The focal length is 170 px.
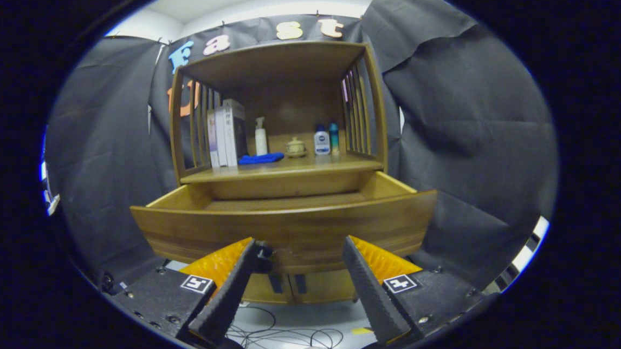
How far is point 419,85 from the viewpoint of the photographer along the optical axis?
2.098ft

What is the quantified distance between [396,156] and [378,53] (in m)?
0.81

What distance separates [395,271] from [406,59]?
1071mm

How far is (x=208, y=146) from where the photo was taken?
545 mm

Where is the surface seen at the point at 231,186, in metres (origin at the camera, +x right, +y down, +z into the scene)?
(-0.224, 0.040, 0.462)

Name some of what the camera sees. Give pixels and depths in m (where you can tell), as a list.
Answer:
- white lotion bottle (322,141): 0.675 m
- countertop stand books (227,132): 0.533 m
- small lidded pot (294,147): 0.636 m
- white spray bottle (260,137): 0.654 m
- blue cloth (260,158): 0.577 m
- small dark knob (264,254)

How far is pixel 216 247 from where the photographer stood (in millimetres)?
193

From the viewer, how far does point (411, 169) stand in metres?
0.88

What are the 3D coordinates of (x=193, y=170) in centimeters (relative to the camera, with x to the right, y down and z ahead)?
(-35.2, -1.2, 43.9)

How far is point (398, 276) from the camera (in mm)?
76

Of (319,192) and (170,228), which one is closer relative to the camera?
(170,228)

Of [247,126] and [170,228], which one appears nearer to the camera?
[170,228]

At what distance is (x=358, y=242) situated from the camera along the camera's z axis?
5.20 inches

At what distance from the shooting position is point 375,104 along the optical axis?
377mm

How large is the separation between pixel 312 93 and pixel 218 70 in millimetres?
402

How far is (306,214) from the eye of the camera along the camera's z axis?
18.5cm

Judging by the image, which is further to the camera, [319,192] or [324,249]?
[319,192]

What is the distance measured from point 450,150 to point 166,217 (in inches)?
38.61
